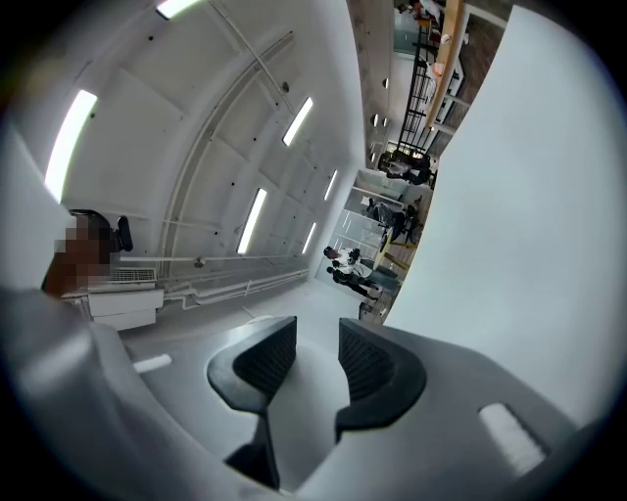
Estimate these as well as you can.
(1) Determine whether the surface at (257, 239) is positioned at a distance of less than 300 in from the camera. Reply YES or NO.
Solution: YES
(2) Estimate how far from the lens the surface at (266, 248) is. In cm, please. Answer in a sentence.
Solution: The z-distance from the camera to the surface at (266, 248) is 410.4 cm.
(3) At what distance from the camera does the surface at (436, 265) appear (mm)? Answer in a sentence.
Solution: The distance from the camera to the surface at (436, 265) is 270 mm.
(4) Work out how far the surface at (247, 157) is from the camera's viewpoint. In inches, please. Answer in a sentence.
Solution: The z-distance from the camera to the surface at (247, 157) is 92.2 in.
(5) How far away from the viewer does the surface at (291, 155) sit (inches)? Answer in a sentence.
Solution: The surface at (291, 155) appears at a camera distance of 135.0 in.
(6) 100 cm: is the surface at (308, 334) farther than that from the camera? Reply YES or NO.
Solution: YES
